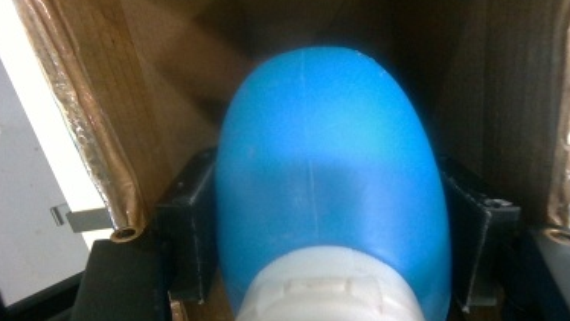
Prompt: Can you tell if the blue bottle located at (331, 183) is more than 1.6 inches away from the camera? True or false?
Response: true

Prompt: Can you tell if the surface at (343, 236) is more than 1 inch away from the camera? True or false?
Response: true

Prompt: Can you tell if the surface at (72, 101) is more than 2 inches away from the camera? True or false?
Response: true

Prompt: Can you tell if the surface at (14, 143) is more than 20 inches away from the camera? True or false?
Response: true

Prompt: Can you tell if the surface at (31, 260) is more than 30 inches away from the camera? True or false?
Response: true

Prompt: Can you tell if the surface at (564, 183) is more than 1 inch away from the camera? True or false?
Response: true

